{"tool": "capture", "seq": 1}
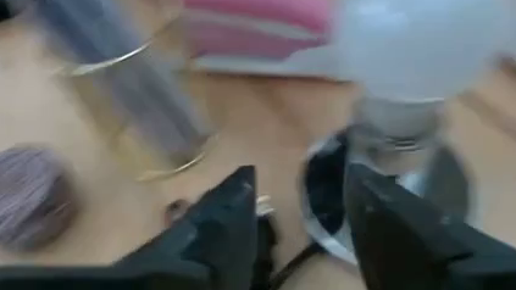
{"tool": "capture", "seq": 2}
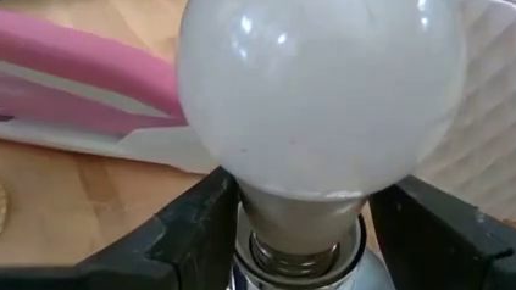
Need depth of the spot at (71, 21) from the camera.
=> ~34.8 cm
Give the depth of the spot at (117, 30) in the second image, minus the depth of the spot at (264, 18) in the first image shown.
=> 8.0 cm
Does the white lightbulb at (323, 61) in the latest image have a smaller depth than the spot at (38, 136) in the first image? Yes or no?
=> yes
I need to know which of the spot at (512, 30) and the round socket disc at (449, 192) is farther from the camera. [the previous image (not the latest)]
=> the spot at (512, 30)
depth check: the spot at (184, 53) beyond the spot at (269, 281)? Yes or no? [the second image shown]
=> no
